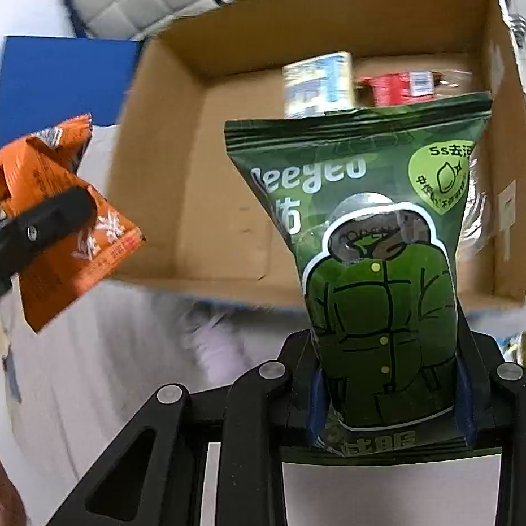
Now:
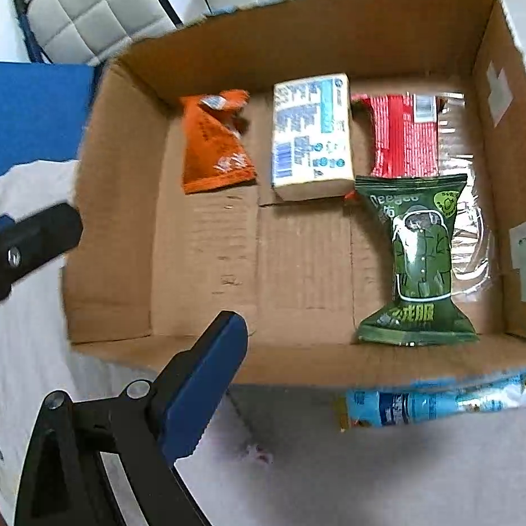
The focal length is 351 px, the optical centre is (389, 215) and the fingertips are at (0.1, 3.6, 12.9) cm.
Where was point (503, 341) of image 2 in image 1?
[489, 300]
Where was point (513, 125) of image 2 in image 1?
[505, 95]
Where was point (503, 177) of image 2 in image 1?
[497, 145]
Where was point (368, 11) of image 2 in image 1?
out of view
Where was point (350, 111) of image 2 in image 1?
[355, 85]
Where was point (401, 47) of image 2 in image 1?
[411, 27]
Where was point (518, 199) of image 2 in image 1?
[506, 164]
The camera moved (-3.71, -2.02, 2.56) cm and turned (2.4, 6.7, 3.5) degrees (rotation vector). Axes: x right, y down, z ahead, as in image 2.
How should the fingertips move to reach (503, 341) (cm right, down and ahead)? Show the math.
In image 1: (489, 300)
Lens distortion: too large to triangulate
Depth by eye ≈ 23.6 cm
Right of the camera ≈ 8.3 cm
Down from the camera ≈ 9.3 cm
From the fingertips = (right, down, depth) - fingertips = (8.3, 9.3, 23.6) - (0.1, 3.6, 12.9) = (8.2, 5.7, 10.7) cm
Would closing now pinch that exact spot? no
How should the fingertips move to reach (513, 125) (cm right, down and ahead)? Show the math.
In image 1: (505, 95)
Lens distortion: large, but it mostly cancels out here
Corrected for the turn = (505, 95) rotated by (-2.4, -6.7, -3.5) degrees = (453, 109)
Disparity in x = 453 - 513 = -60 px
Pixels from centre = 453 - 389 = 64 px
Depth = (focal length * move right - pixels from centre * move ahead) / disparity = (351 * (-3.71) - 64 * 2.56) / (-60) = (-1302.21 - 163.84) / (-60) = -1466.05 / (-60) = 24.4 cm
Right of the camera ≈ 9.2 cm
Down from the camera ≈ -6.7 cm
From the fingertips = (right, down, depth) - fingertips = (9.2, -6.7, 24.4) - (0.1, 3.6, 12.9) = (9.1, -10.3, 11.5) cm
Would closing now pinch that exact spot? no
